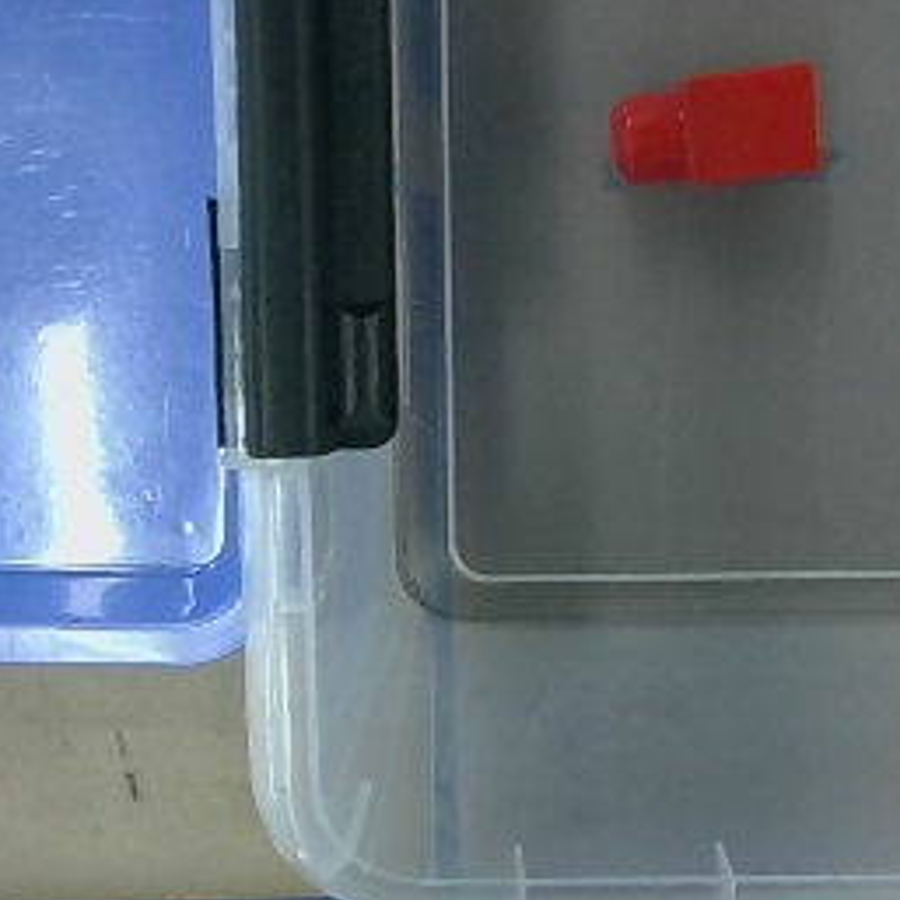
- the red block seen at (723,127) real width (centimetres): 3.1
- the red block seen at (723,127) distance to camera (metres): 0.465
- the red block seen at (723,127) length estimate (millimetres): 58
